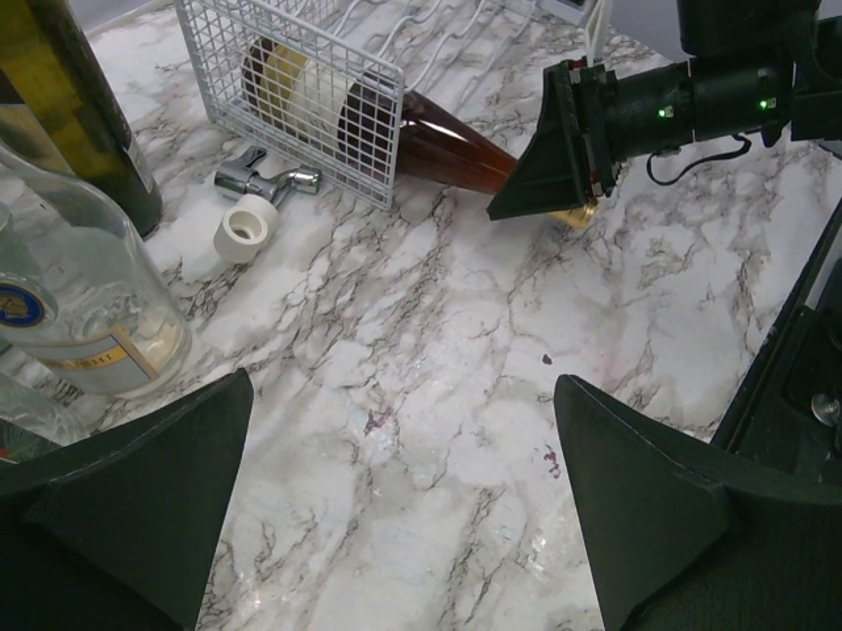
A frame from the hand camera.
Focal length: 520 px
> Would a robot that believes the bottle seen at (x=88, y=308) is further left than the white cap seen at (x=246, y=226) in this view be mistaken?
no
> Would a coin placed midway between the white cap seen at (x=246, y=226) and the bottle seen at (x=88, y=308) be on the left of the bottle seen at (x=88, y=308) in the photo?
no
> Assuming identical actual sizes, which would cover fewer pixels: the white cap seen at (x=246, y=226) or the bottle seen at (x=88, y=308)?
the white cap
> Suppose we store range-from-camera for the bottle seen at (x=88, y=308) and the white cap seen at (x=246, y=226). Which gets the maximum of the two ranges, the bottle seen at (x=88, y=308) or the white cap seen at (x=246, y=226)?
the white cap
